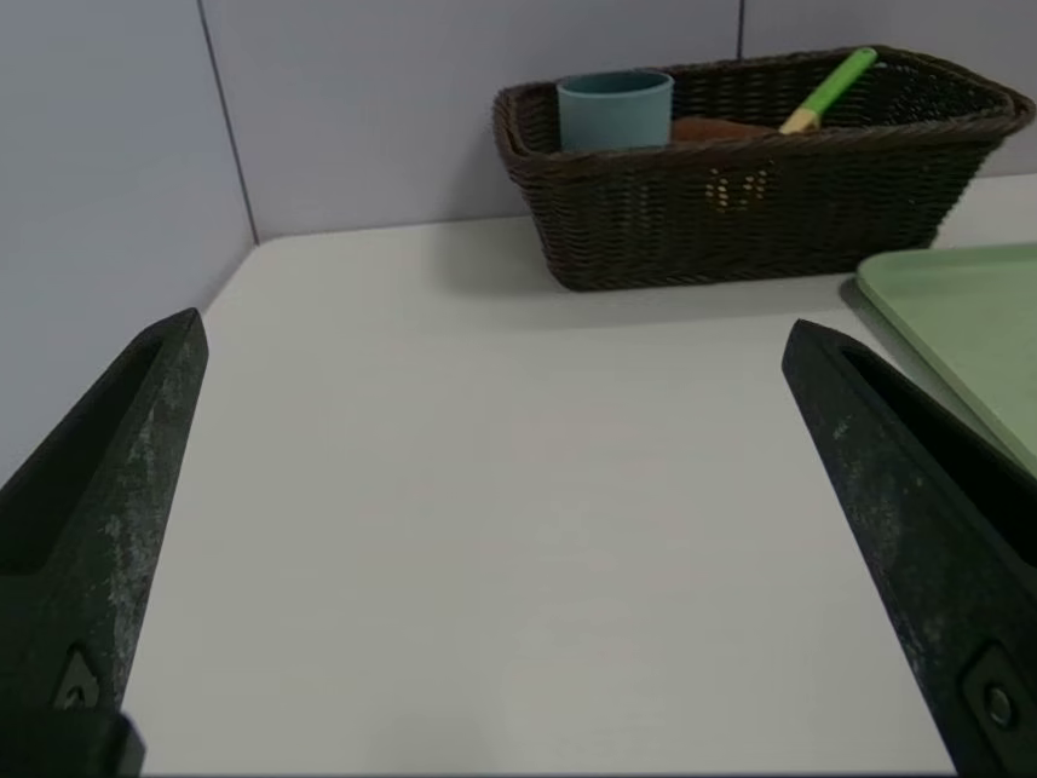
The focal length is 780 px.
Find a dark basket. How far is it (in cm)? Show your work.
Pixel: (756, 205)
Edges: (521, 195), (1004, 142)
Apparent size = √((1004 − 521)² + (195 − 142)²) = 486 px
Actual size ≈ 26.1 cm
Depth = focal length × actual size / apparent size = 780 × 26.1 / 486 = 41.9 cm
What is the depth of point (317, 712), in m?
0.253
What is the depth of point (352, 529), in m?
0.330
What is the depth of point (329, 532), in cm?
33.0
